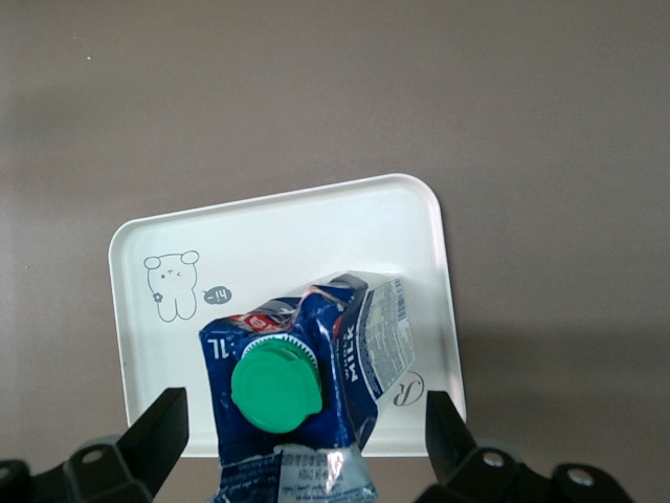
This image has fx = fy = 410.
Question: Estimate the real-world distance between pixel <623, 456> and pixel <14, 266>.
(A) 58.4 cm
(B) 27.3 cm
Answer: A

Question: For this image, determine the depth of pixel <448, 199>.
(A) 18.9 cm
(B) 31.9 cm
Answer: B

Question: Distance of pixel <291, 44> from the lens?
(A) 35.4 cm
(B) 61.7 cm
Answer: A

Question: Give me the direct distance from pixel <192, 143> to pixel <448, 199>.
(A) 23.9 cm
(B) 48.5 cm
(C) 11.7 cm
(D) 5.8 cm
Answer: A

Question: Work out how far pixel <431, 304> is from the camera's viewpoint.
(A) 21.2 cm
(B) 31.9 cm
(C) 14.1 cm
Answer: B

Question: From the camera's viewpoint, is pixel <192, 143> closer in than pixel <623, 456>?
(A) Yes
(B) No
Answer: B

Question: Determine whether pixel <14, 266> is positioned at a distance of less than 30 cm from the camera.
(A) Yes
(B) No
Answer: B

